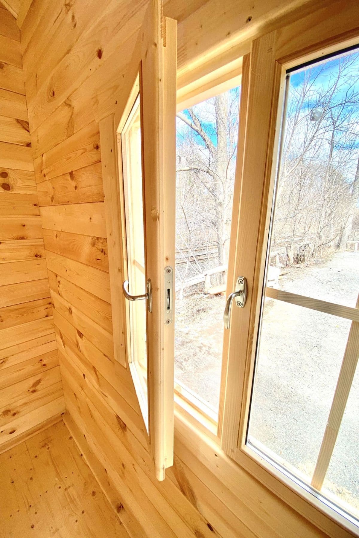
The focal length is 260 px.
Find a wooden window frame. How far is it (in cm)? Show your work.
Position in the image: (188, 100)
Opposite edges: (198, 426), (214, 65)
Size in the image = √((214 - 198)² + (426 - 65)²) = 361 px
True size ≈ 108.1 cm
Depth = focal length × true size / size in the image = 260 × 108.1 / 361 = 77.9 cm
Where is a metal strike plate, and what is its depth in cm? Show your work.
Position in the image: (168, 295)
Opposite edges: (168, 265), (168, 324)
Size in the image = 324 - 265 = 59 px
True size ≈ 15.0 cm
Depth = focal length × true size / size in the image = 260 × 15.0 / 59 = 66.1 cm
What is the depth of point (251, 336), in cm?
67.7
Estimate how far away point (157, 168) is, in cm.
57.8
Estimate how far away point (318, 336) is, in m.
0.60
